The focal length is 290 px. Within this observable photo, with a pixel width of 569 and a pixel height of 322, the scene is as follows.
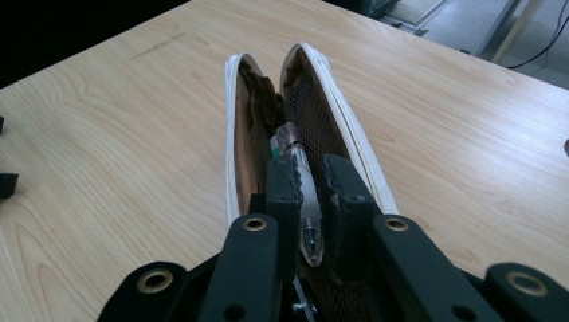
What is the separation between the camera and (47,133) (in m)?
0.308

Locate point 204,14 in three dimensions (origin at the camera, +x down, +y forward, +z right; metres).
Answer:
(-0.227, 0.449, -0.122)

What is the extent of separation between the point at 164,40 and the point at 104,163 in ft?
0.698

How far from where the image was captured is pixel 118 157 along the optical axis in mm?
285

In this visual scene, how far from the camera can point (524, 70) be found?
126.2 centimetres

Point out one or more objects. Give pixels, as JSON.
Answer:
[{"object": "clear-barrelled pen", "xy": [305, 207]}, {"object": "open white zip pencil case", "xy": [365, 157]}]

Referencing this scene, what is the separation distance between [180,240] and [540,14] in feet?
6.868

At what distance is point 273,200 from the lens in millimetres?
78

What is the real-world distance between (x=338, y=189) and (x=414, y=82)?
300mm

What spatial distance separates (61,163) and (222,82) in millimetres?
184

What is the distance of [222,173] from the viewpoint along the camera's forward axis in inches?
10.57

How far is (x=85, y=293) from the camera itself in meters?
0.211

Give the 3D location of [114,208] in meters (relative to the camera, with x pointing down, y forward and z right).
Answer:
(0.041, 0.251, -0.146)

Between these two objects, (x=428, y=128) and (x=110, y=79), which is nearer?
(x=428, y=128)

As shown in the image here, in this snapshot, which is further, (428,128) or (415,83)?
(415,83)

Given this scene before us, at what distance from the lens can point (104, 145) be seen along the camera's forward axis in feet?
0.965

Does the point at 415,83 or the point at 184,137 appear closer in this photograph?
the point at 184,137

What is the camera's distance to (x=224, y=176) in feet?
0.875
